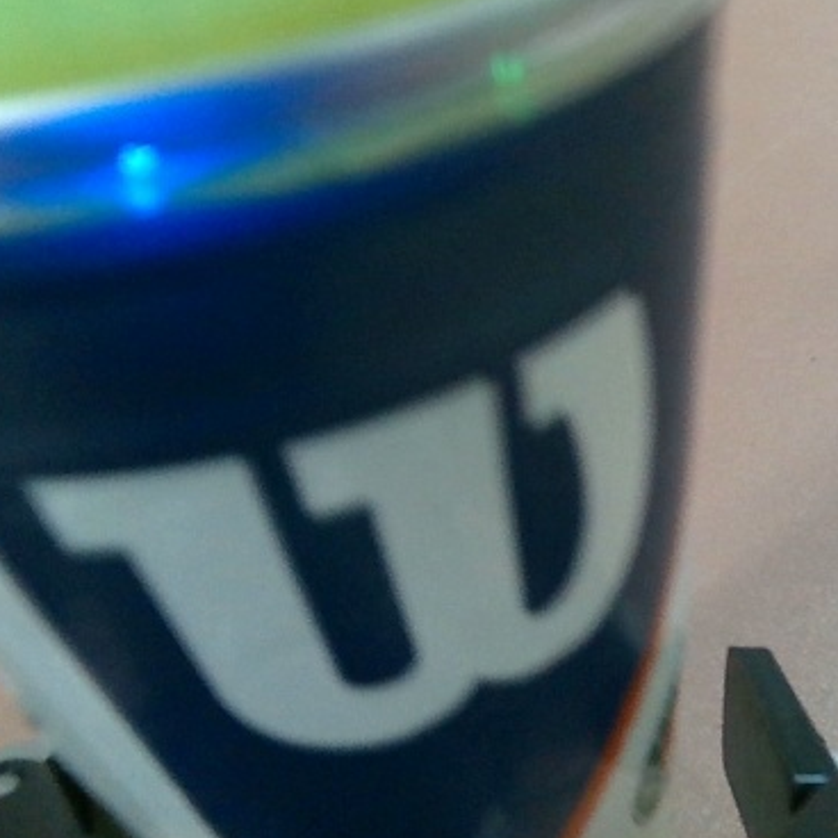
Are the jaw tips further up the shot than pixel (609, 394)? no
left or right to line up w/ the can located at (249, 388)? left
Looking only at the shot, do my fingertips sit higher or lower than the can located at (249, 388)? lower
